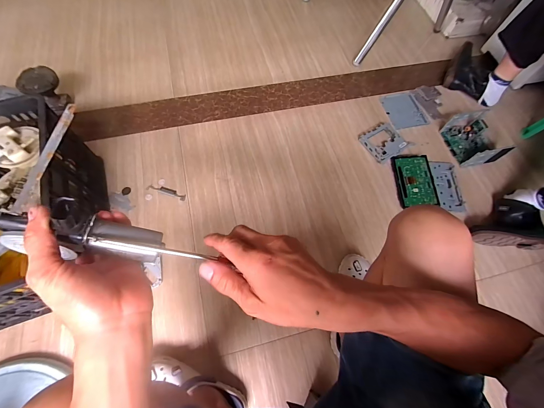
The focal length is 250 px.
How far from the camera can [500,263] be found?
814mm

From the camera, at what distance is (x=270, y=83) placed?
1.08m

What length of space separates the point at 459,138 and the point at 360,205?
1.605ft

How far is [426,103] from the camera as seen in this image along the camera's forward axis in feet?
3.42

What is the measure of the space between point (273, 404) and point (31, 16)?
1.90m

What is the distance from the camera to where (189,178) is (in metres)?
0.88

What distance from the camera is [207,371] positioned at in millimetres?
660

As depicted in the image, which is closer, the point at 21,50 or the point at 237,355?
the point at 237,355

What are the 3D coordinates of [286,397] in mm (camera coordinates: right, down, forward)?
(36, 491, 642)

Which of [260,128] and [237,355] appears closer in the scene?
[237,355]

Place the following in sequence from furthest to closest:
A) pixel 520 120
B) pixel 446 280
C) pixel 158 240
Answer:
1. pixel 520 120
2. pixel 446 280
3. pixel 158 240

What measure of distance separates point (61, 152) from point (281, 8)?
1.21m

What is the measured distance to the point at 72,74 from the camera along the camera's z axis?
1050 mm

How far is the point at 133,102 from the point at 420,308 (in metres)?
1.15

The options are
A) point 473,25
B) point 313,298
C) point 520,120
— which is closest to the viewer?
point 313,298

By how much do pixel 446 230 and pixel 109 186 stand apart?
937 millimetres

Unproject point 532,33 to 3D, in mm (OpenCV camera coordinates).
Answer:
(791, -518, 769)

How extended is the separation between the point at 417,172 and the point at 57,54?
1553 millimetres

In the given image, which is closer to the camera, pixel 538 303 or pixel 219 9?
pixel 538 303

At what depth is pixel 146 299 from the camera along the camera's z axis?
234mm

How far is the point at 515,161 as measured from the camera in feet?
3.08

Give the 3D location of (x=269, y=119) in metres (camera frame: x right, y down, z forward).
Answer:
(-0.008, -0.336, 1.004)

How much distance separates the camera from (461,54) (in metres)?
1.03
